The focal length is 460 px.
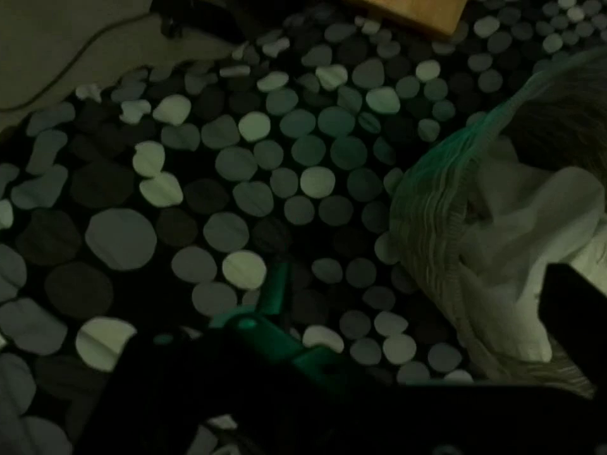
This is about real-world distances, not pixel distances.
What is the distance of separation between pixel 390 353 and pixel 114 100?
539 millimetres

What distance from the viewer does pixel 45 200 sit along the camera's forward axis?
620 millimetres

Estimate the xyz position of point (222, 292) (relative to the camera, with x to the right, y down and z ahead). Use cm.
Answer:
(-10.2, 8.3, 59.5)

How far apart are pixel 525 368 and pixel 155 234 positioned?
1.440 feet

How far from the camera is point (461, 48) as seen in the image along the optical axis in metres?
0.584

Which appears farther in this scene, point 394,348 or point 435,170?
point 394,348

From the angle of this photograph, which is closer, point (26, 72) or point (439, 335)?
point (439, 335)

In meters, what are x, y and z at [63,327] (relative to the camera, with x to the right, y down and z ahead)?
(-0.300, 0.126, 0.598)

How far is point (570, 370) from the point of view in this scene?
35.4 centimetres

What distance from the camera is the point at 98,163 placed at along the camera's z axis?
0.627 meters

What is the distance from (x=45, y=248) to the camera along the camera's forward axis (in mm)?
600

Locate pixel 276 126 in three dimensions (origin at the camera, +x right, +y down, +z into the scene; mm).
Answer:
(-34, -128, 593)

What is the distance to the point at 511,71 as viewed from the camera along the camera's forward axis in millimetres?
571

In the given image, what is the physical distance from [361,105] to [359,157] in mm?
69

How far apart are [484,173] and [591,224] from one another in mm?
98

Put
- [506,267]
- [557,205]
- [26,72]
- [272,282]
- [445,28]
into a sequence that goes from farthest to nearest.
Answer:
[26,72] > [445,28] > [557,205] > [506,267] > [272,282]

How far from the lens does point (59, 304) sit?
599mm

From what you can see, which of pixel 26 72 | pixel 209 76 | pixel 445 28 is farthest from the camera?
pixel 26 72

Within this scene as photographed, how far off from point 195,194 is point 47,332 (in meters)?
0.253

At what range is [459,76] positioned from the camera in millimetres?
578

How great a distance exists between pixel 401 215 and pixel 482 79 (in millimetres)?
225

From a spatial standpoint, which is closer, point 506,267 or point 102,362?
point 506,267

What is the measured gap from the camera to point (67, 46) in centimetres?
129.7
